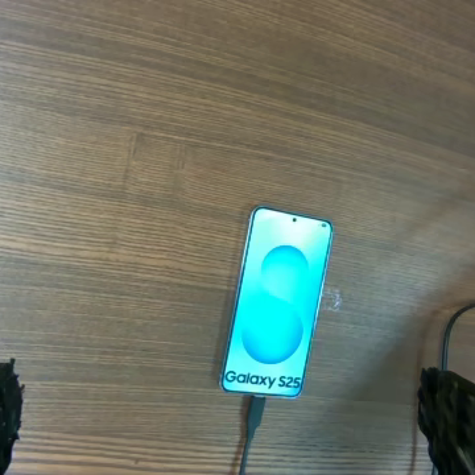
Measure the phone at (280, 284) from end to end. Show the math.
Actual span ~ 14.5 cm
Edges: (260, 393), (293, 214)
Span in pixels = sqrt((293 - 260)**2 + (393 - 214)**2) = 182 px
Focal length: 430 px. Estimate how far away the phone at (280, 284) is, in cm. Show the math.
Distance from the camera = focal length * actual span / span in pixels = 430 * 14.5 / 182 = 34.3 cm
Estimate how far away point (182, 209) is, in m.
0.324
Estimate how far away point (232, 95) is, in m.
0.331
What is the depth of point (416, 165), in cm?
38.1
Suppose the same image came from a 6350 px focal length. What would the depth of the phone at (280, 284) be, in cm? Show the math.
Distance from the camera = focal length * actual span / span in pixels = 6350 * 14.5 / 182 = 505.9 cm
